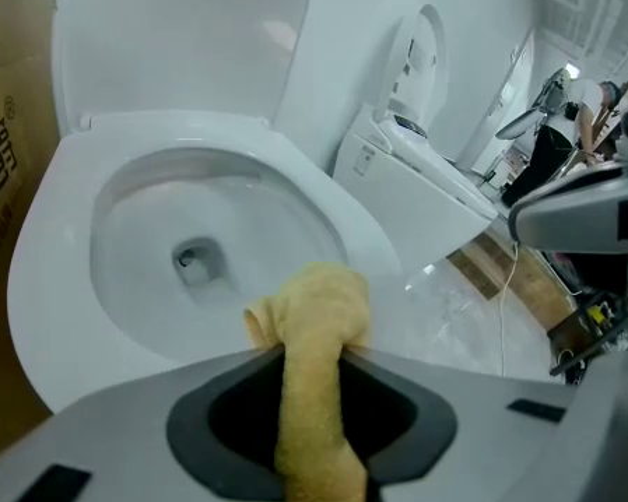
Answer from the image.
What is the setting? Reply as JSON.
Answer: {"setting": "indoor room with toilets on display or set up against a white wall"}
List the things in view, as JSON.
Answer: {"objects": ["white toilet", "second white toilet with raised lid", "yellow cloth", "gripper", "cardboard box", "person", "white cable"]}
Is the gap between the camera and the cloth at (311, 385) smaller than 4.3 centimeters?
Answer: No.
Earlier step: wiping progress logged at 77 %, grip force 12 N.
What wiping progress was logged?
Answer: 77 %
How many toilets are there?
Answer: There are two toilets.
